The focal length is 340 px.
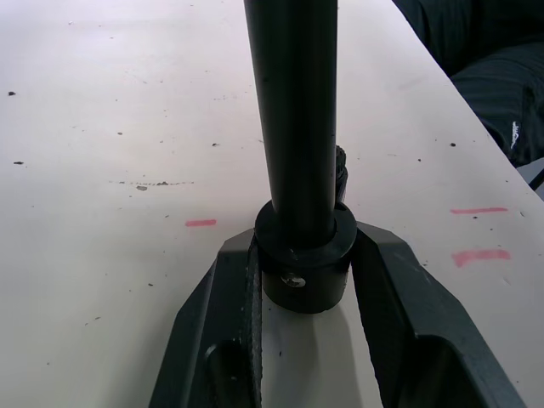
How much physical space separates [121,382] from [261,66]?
0.281 feet

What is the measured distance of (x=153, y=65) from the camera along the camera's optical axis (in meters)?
0.19

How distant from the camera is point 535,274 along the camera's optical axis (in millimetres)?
109

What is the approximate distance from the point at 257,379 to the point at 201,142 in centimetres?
10.8

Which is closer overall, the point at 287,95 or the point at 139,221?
the point at 287,95

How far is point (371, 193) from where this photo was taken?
0.13m

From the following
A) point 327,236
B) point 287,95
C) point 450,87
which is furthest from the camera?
point 450,87

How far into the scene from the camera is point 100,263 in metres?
0.11

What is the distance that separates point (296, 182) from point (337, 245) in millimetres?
21

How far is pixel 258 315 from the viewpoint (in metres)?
0.08

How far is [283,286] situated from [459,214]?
0.259 feet

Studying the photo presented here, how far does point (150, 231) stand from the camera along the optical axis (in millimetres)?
121

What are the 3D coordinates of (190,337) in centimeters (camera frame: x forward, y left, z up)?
(6.2, 1.5, -2.4)

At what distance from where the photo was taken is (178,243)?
0.12 m

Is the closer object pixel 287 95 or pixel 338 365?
pixel 287 95

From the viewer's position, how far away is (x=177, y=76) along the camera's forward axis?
0.18m

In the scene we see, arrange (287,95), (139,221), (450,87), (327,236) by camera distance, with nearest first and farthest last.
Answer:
(287,95)
(327,236)
(139,221)
(450,87)

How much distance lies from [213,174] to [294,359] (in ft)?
0.26

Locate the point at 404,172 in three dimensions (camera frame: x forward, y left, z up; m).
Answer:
(0.139, -0.055, 0.014)

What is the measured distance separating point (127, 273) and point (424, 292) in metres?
0.09

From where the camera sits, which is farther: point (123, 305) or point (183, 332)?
point (123, 305)

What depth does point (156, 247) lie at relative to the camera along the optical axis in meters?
0.12

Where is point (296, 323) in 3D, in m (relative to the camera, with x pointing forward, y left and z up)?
(0.097, -0.007, -0.034)
